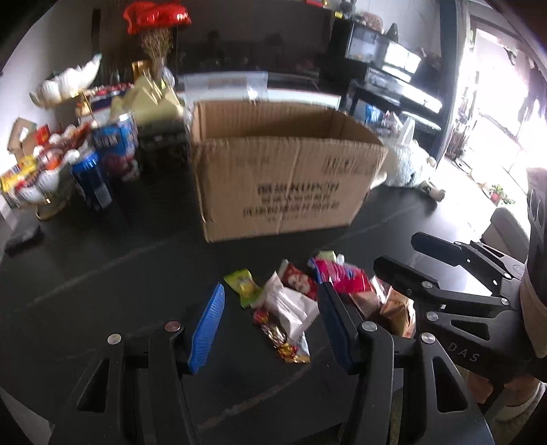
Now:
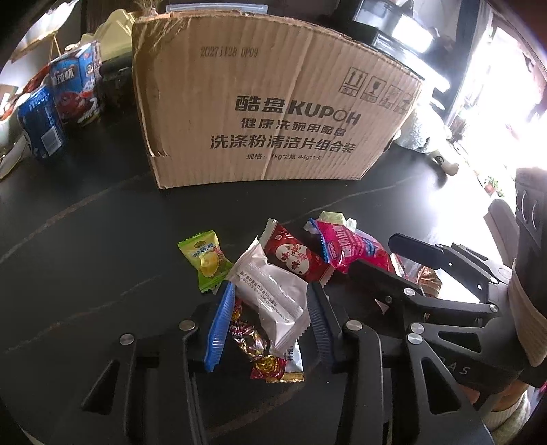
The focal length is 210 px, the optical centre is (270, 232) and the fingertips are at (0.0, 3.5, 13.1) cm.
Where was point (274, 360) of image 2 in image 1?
[289, 347]
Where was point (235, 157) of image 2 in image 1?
[258, 221]
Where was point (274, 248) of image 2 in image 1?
[287, 278]
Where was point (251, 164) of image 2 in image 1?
[269, 224]
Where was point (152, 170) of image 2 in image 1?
[203, 230]
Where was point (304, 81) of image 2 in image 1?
[298, 172]
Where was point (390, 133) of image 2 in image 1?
[365, 189]
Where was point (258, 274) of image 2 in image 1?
[278, 293]
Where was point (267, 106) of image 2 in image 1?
[277, 189]
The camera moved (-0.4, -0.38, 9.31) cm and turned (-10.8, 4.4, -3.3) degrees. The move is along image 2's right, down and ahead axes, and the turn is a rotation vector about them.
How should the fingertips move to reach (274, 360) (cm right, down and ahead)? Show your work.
Same point in image 1: (289, 347)
Lens distortion: large, but it mostly cancels out here
Without the rotation = (289, 347) rotated by (10.8, -4.4, 3.3) degrees = (267, 300)
Shift in y = 300 - 360 = -60 px
Pixels from centre = 300 - 232 = 68 px
Depth = (focal length * move down - pixels from centre * move ahead) / shift = (210 * (-0.38) - 68 * 9.31) / (-60) = (-79.8 - 633.08) / (-60) = -712.88 / (-60) = 11.9 cm
Right of the camera ~ 0.2 cm
Down from the camera ~ 8.3 cm
From the fingertips = (right, down, depth) - fingertips = (0.2, 8.3, 11.9) - (0.0, 3.5, 13.1) = (0.2, 4.8, -1.2) cm
Is that point where the fingertips would close? no
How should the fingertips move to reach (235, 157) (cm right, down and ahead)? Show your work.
Same point in image 1: (258, 221)
Lens distortion: too large to triangulate
Depth by eye ~ 16.5 cm
Right of the camera ~ -2.9 cm
Down from the camera ~ -6.2 cm
From the fingertips = (right, down, depth) - fingertips = (-2.9, -6.2, 16.5) - (0.0, 3.5, 13.1) = (-2.9, -9.7, 3.4) cm
Is that point where the fingertips would close? no
